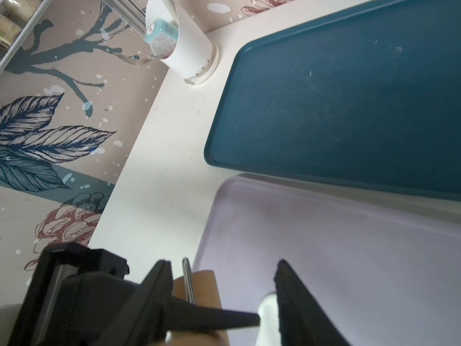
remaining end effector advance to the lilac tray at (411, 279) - 7.1 cm
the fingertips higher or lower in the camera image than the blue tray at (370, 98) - lower
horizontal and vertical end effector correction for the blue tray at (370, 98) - right by 19.0 cm / up by 0.4 cm
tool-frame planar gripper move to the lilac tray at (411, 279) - right by 17.2 cm / down by 10.9 cm
